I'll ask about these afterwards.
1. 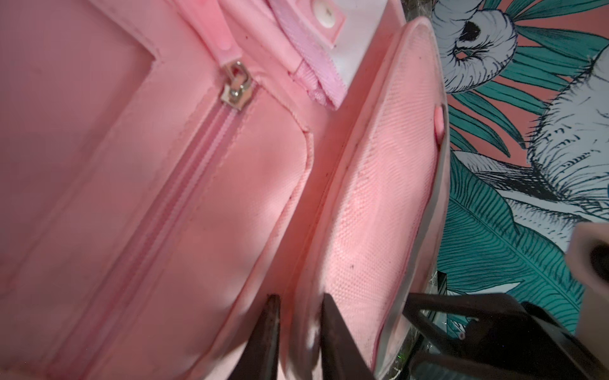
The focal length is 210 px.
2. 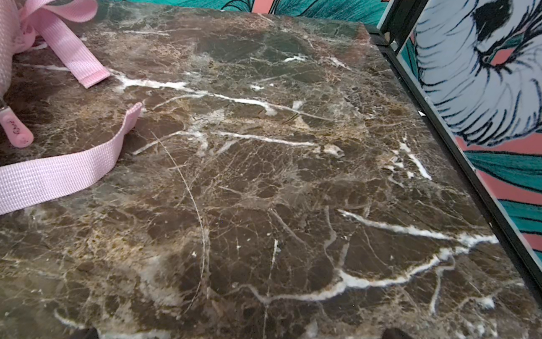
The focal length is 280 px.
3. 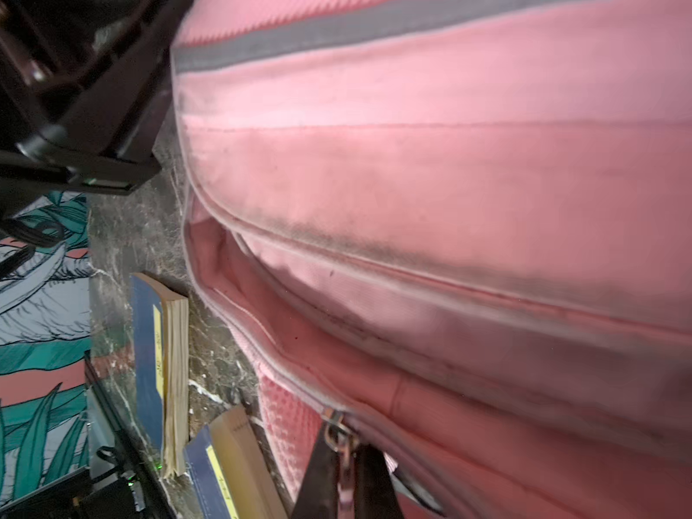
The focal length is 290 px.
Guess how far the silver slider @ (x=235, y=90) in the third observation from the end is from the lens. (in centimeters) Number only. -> 6.7
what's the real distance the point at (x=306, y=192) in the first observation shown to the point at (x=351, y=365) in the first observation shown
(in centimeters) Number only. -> 5.6
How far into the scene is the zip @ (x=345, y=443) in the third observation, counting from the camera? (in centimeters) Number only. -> 7.6
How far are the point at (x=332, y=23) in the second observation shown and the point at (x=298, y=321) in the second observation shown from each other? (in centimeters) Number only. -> 34.7
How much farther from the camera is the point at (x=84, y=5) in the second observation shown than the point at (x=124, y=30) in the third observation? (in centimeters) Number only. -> 15.7
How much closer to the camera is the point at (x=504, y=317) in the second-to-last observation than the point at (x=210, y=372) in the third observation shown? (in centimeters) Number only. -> 8.3
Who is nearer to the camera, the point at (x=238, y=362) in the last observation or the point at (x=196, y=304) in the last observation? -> point at (x=238, y=362) in the last observation
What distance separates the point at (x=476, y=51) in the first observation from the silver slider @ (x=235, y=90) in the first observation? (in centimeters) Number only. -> 66.5
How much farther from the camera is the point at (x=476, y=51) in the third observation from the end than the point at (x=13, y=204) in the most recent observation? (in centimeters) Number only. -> 37.8
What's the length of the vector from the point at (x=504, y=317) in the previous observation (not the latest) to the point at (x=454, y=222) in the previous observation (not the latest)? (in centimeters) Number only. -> 6.1
